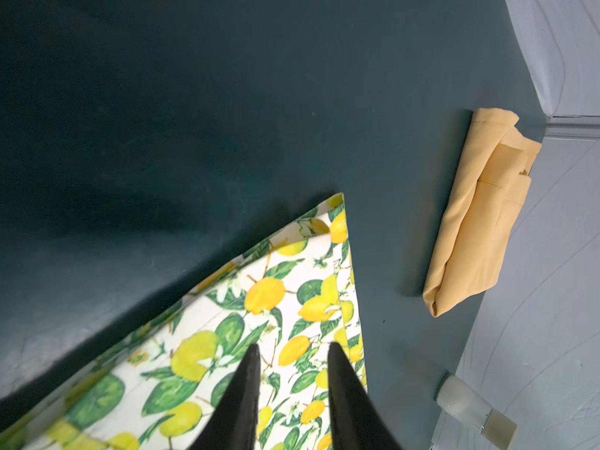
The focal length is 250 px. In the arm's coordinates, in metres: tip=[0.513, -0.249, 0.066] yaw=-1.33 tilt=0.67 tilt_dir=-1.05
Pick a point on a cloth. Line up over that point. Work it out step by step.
Cloth: at (491, 185)
Going straight down, the gripper lands at: (240, 307)
Gap right in the picture ≈ 0.267 m
Gap up in the picture ≈ 0.032 m
Picture right, in the arm's axes = (cos(yaw), sin(yaw)) = (cos(-1.33), sin(-1.33)) = (0.238, -0.971)
Picture up, in the arm's axes = (-sin(yaw), cos(yaw)) = (0.971, 0.238)
Move = gap right × picture right + gap up × picture up = 0.267 × (0.238, -0.971) + 0.032 × (0.971, 0.238) = (0.095, -0.252) m
Target = tip + move = (0.513, -0.249) + (0.095, -0.252) = (0.608, -0.501) m
Distance to move = √(0.095² + (-0.252)²) = 0.269 m
Already lined up (within 0.02 m)? 0.269 ≥ 0.02, so no
